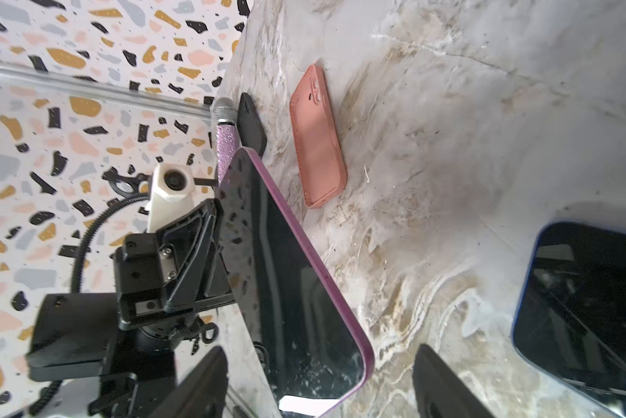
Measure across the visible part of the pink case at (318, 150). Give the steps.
True size ~ 15.2 cm
Opposite edges: (304, 73), (328, 200)
Size in pixels = sqrt((328 - 304)**2 + (200 - 73)**2) = 129 px
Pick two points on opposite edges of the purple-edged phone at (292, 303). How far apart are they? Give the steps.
True size ~ 14.1 cm
Opposite edges: (231, 164), (336, 403)
Size in pixels = sqrt((336 - 231)**2 + (403 - 164)**2) = 261 px
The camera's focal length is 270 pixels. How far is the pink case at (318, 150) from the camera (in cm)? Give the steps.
Distance from the camera = focal length * true size / size in pixels = 270 * 15.2 / 129 = 31.8 cm
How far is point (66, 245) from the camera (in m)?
0.639
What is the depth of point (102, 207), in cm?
68.8
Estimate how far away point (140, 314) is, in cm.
20.5
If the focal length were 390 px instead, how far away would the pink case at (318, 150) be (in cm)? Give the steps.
Distance from the camera = focal length * true size / size in pixels = 390 * 15.2 / 129 = 46.0 cm
